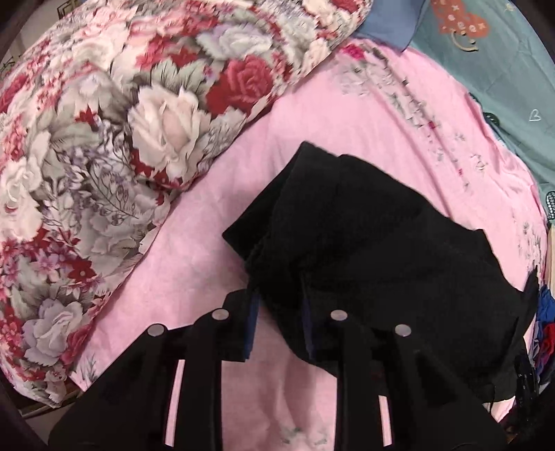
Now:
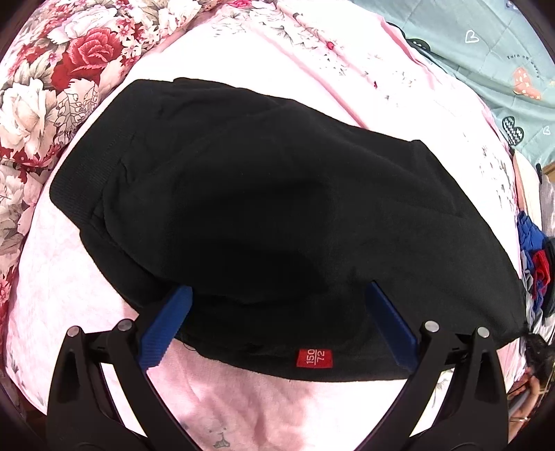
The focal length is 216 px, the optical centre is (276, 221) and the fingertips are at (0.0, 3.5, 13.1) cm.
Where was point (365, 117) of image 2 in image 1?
[452, 205]
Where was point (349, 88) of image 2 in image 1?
[443, 176]
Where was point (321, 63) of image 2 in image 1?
[424, 145]
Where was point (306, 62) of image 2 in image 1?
[415, 142]
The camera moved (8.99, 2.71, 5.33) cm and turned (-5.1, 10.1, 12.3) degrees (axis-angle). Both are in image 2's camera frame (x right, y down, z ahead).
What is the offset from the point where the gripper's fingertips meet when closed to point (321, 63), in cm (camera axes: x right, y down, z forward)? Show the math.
In image 1: (424, 145)
Lens distortion: too large to triangulate
Depth ≈ 22.1 cm
Right of the camera ≈ 5.8 cm
Down from the camera ≈ -20.5 cm
Offset = (right, down, depth) - fingertips = (5.8, -20.5, 22.1) - (0.0, 3.5, 13.1) = (5.8, -24.0, 9.0) cm
Between the fingers? no
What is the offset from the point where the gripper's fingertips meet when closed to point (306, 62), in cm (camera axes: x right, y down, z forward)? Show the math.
In image 1: (415, 142)
Lens distortion: too large to triangulate
Depth ≈ 21.4 cm
Right of the camera ≈ 3.7 cm
Down from the camera ≈ -19.8 cm
Offset = (right, down, depth) - fingertips = (3.7, -19.8, 21.4) - (0.0, 3.5, 13.1) = (3.7, -23.3, 8.3) cm
Between the fingers? no
